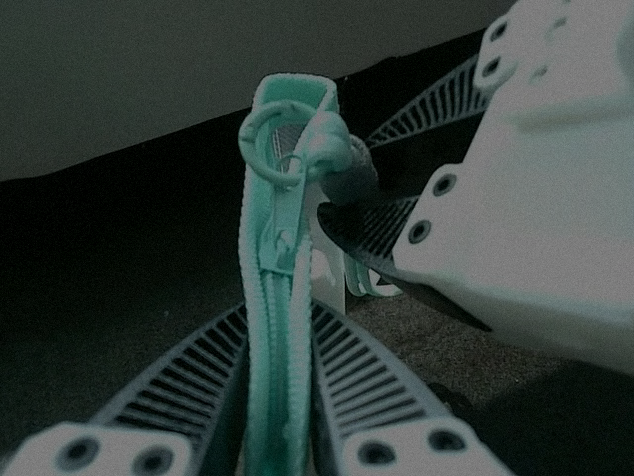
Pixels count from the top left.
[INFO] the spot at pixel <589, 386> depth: 11.7 inches
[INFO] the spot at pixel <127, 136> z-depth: 17.3 inches
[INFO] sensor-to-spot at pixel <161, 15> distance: 14.6 inches
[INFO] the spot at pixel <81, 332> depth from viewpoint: 13.3 inches
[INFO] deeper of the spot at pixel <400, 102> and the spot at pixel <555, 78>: the spot at pixel <400, 102>
